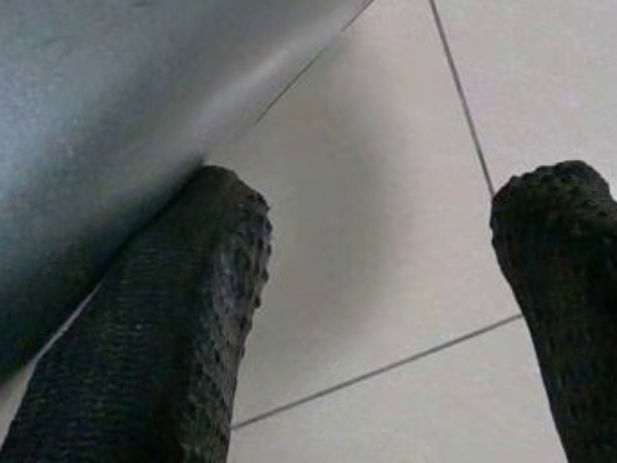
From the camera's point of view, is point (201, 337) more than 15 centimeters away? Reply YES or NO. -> NO
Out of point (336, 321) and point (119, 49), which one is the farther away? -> point (336, 321)
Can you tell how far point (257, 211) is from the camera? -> around 9.4 centimeters
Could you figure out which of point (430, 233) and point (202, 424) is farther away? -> point (430, 233)
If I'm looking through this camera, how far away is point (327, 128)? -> around 49.9 centimeters
